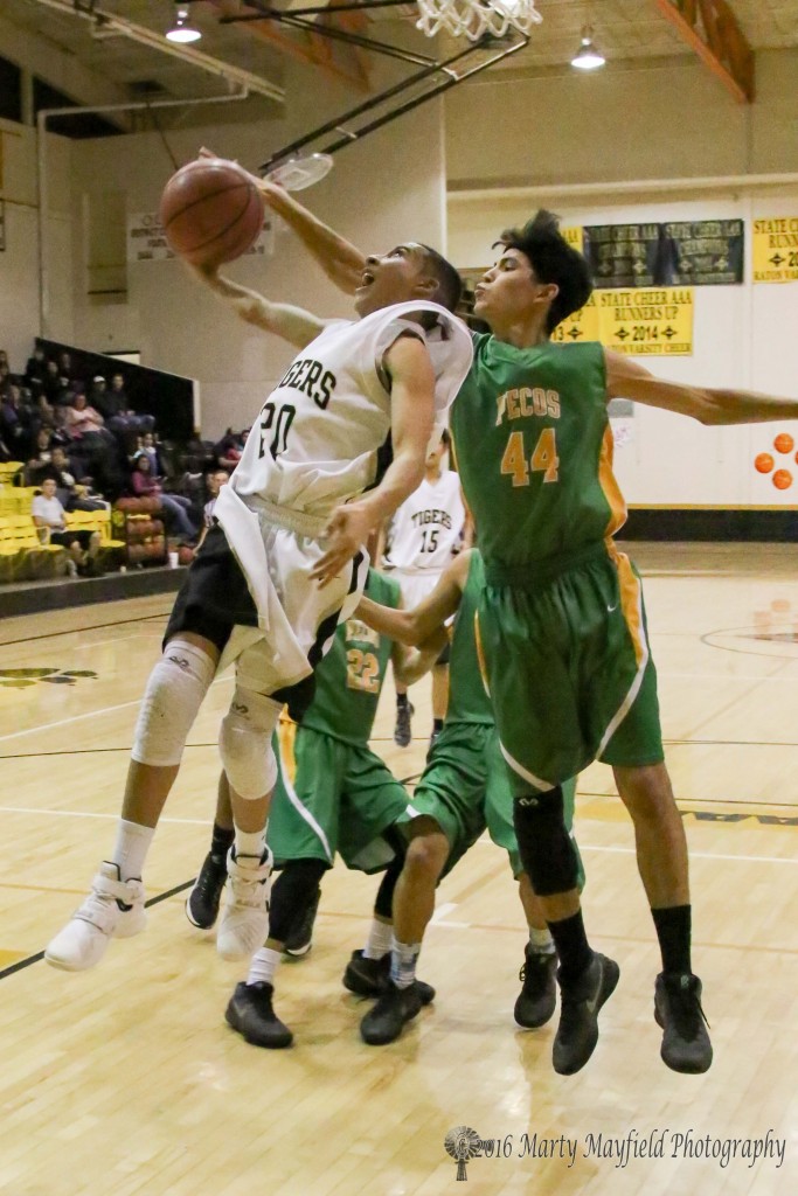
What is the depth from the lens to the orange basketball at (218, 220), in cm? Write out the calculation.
Edge pixels: (210, 159), (210, 268)
Actual size parallel to the image plane ≈ 27.1 cm
Size in pixels = 268 − 159 = 109 px
Focal length ≈ 1520 px
Distance from the camera = focal length × actual size / size in pixels = 1520 × 27.1 / 109 = 377.9 cm
